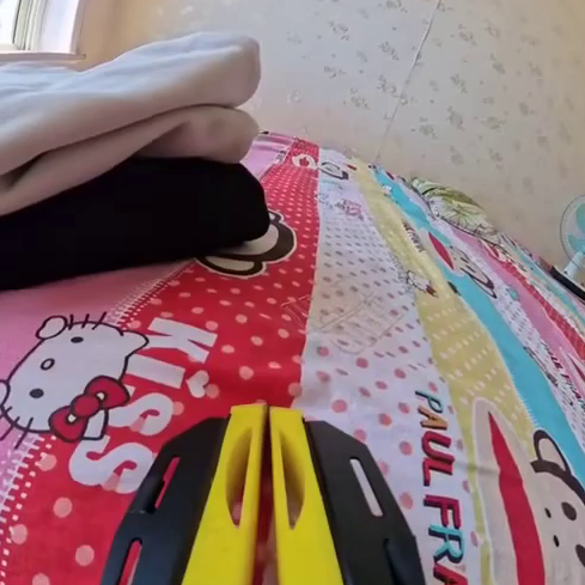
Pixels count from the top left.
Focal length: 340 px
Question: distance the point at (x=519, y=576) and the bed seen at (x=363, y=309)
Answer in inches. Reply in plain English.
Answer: The actual distance between the point at (x=519, y=576) and the bed seen at (x=363, y=309) is close to 10 inches.

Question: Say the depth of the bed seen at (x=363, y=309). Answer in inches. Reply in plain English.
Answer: The image puts the bed seen at (x=363, y=309) at a depth of 13 inches.

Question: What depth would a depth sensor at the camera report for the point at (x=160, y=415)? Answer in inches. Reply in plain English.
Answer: The image puts the point at (x=160, y=415) at a depth of 6 inches.

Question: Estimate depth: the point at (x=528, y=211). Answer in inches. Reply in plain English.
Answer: The point at (x=528, y=211) is at a depth of 58 inches.

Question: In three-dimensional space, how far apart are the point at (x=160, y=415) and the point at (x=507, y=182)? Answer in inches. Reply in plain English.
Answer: In the real scene, the point at (x=160, y=415) and the point at (x=507, y=182) are separated by 72 inches, point to point.

